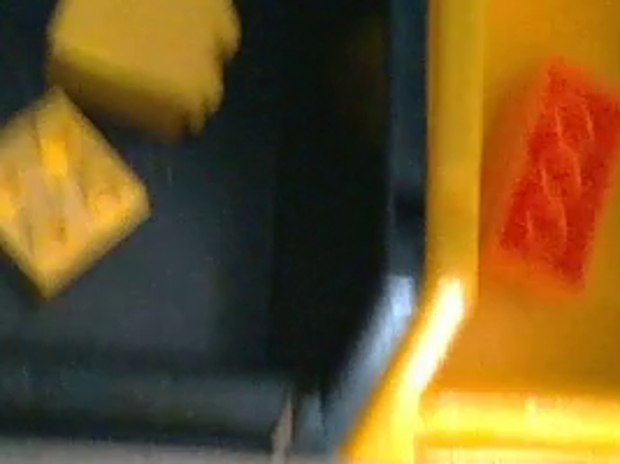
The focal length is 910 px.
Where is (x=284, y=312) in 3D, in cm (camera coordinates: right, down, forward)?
(-0.7, 2.1, 23.8)

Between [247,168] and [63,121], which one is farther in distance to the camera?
[247,168]

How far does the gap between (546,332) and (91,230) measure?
5.80 inches

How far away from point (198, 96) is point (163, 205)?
1.43 inches

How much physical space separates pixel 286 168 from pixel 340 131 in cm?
3.8

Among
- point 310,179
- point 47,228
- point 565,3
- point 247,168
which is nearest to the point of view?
point 47,228

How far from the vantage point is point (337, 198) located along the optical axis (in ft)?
0.705

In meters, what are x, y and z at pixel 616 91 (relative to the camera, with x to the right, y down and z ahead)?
(0.099, -0.045, 0.305)

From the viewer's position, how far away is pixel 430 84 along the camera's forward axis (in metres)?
0.198

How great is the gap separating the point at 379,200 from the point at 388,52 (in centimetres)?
3.2

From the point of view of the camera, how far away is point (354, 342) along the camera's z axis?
0.196 metres

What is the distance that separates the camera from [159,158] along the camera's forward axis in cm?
25.1

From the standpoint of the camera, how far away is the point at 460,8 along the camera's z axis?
0.658 feet

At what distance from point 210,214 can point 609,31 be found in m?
0.150

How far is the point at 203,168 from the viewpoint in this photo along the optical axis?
254mm

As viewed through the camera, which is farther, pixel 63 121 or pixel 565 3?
pixel 565 3

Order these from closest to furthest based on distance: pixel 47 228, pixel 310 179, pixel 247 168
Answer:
pixel 47 228 → pixel 310 179 → pixel 247 168

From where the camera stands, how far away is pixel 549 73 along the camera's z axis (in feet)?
0.898

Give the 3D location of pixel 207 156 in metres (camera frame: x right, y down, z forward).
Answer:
(-0.029, -0.021, 0.255)

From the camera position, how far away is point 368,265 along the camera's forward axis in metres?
0.191

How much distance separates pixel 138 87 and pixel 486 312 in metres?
0.123

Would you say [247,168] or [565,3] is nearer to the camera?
[247,168]

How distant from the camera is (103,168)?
207mm
